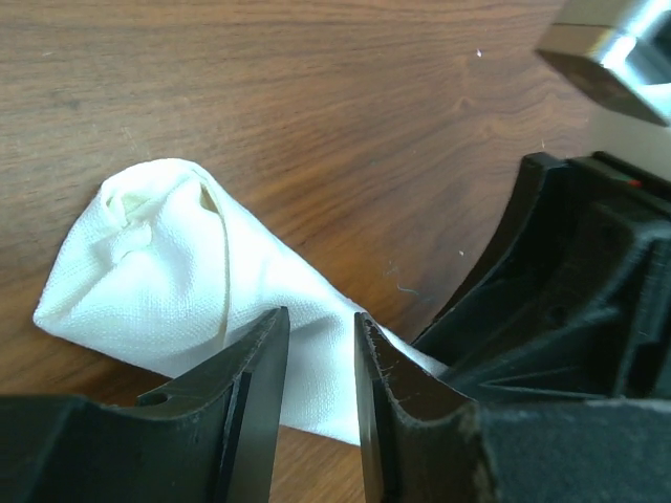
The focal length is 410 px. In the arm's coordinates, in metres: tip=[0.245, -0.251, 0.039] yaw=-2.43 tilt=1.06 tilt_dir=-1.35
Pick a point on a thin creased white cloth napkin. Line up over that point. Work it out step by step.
Thin creased white cloth napkin: pixel (166, 267)
Where the gripper would land: (302, 319)
Gap right in the image ≈ -0.048 m
Gap up in the image ≈ 0.019 m
Image right, in the arm's axes = (cos(yaw), sin(yaw)) = (cos(-2.43), sin(-2.43)) = (-0.757, -0.653)
Image up, in the arm's axes = (-sin(yaw), cos(yaw)) = (0.653, -0.757)
Move = gap right * image right + gap up * image up = -0.048 * (-0.757, -0.653) + 0.019 * (0.653, -0.757) = (0.049, 0.017) m
Target = tip + move = (0.245, -0.251) + (0.049, 0.017) = (0.294, -0.234) m
Distance to move = sqrt(0.049^2 + 0.017^2) = 0.052 m
Lined up before moving (within 0.02 m)? 0.052 >= 0.02, so no
